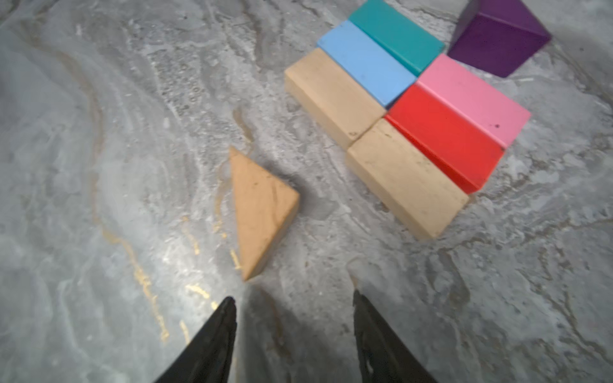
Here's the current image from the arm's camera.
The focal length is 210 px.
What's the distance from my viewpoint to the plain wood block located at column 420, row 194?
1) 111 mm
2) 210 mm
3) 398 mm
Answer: 1
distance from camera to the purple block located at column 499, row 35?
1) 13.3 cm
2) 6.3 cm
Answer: 1
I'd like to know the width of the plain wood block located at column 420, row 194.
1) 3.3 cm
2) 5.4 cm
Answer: 1
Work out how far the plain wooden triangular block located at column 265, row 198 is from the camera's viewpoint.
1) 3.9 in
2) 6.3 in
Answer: 1
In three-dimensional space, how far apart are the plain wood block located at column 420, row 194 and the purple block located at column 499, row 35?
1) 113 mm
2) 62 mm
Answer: 1
